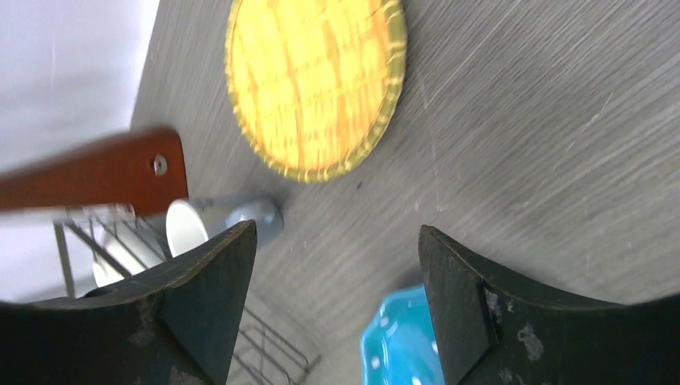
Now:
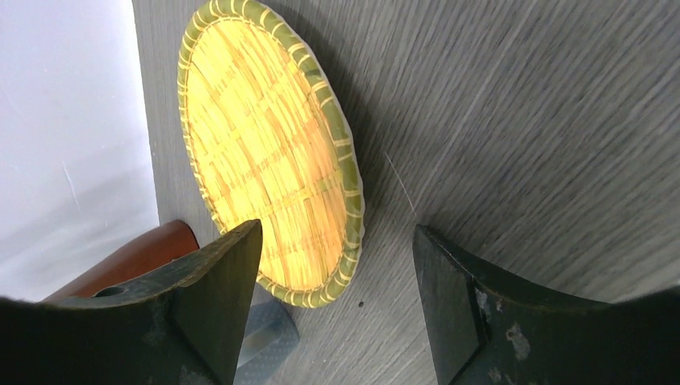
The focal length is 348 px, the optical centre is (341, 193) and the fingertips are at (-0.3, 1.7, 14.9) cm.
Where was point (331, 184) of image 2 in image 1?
[372, 81]
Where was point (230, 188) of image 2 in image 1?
[259, 85]
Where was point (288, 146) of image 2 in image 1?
[336, 52]
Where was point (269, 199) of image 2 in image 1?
[299, 97]
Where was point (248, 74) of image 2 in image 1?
out of view
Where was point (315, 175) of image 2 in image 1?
[357, 75]
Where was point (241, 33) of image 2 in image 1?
out of view
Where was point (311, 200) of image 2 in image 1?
[345, 96]
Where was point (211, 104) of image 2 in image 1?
[266, 8]
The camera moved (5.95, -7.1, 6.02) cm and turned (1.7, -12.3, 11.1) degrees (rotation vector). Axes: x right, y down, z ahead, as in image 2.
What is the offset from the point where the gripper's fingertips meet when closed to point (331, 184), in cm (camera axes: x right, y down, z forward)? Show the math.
In image 1: (372, 81)
Lens distortion: small
Corrected for the turn = (372, 81) rotated by (-1.7, 12.3, -11.1) degrees = (427, 77)
Disparity in y = 77 − 184 = -107 px
Pixels from centre = 77 − 193 = -116 px
Depth = (focal length × move down − pixels from centre × move ahead) / disparity = (348 × (-7.1) − (-116) × 6.02) / (-107) = (-2470.8 − (-698.32)) / (-107) = -1772.48 / (-107) = 16.6 cm
Right of the camera = (x − centre x) × depth / focal length = (331 − 341) × 16.6 / 348 = -0.5 cm
Down from the camera = (y − centre y) × depth / focal length = (184 − 193) × 16.6 / 348 = -0.4 cm
From the fingertips = (right, down, depth) − fingertips = (-0.5, -0.4, 16.6) − (-0.3, 1.7, 14.9) = (-0.2, -2.1, 1.7) cm
Is that point where the fingertips would close? no
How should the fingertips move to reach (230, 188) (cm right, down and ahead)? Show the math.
In image 1: (259, 85)
Lens distortion: small
Corrected for the turn = (259, 85) rotated by (-1.7, 12.3, -11.1) degrees = (318, 109)
Disparity in x = 318 − 230 = 88 px
Pixels from centre = 318 − 341 = -23 px
Depth = (focal length × move right − pixels from centre × move ahead) / disparity = (348 × 5.95 − (-23) × 6.02) / 88 = (2070.6 − (-138.46)) / 88 = 2209.06 / 88 = 25.1 cm
Right of the camera = (x − centre x) × depth / focal length = (230 − 341) × 25.1 / 348 = -8.0 cm
Down from the camera = (y − centre y) × depth / focal length = (188 − 193) × 25.1 / 348 = -0.4 cm
From the fingertips = (right, down, depth) − fingertips = (-8.0, -0.4, 25.1) − (-0.3, 1.7, 14.9) = (-7.7, -2.1, 10.2) cm
Is that point where the fingertips would close? no
